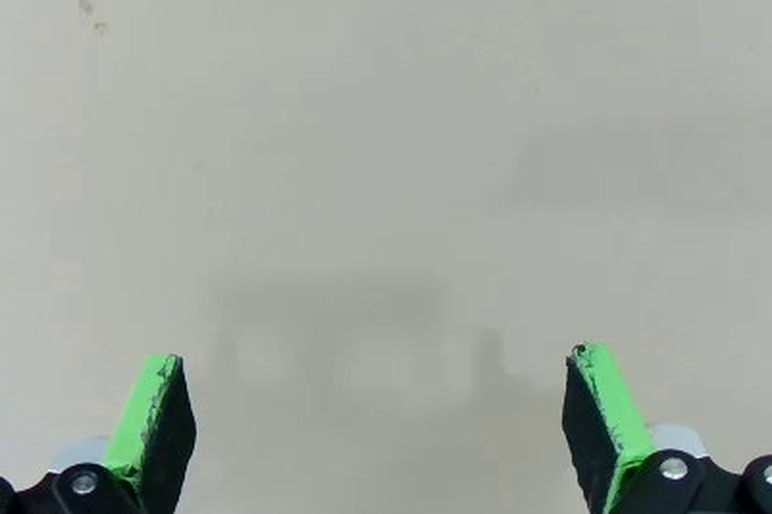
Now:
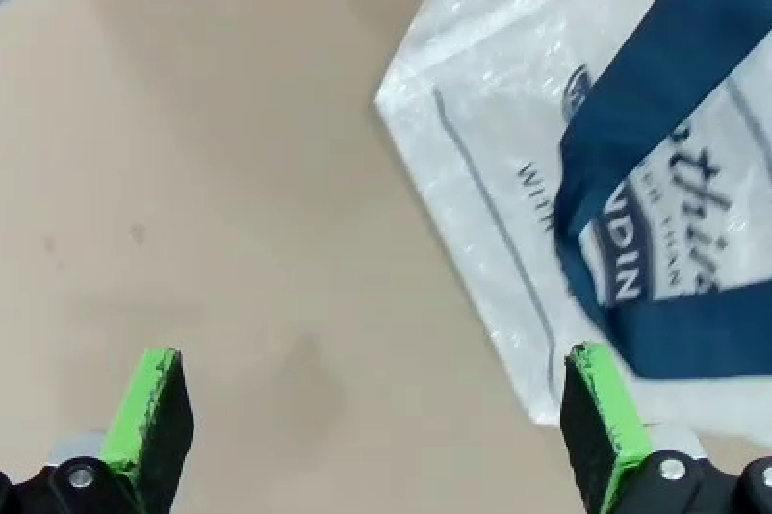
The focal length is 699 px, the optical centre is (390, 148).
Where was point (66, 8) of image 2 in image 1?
out of view
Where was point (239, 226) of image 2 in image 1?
out of view
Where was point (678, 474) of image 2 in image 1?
on the gripper
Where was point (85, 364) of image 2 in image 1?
[124, 191]
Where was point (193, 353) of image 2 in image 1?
[288, 152]
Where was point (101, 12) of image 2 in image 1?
out of view
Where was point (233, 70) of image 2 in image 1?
out of view
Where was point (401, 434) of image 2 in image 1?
[638, 263]
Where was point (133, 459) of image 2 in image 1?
on the gripper
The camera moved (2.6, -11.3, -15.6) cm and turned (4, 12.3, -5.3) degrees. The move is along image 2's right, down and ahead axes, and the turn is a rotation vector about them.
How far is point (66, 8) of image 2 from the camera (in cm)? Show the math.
Same point in image 1: out of view, so can't triangulate
Estimated depth: about 43.6 cm
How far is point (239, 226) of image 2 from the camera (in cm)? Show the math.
Same point in image 1: out of view, so can't triangulate
Estimated depth: about 42.6 cm
